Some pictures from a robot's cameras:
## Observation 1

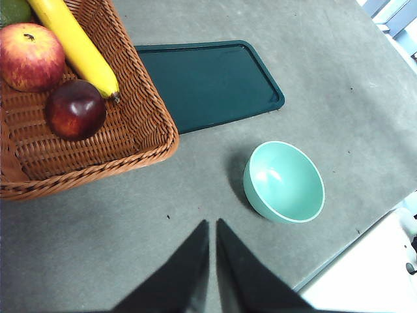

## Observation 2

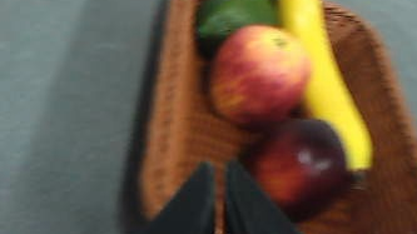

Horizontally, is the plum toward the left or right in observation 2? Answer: right
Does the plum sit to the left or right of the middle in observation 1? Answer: left
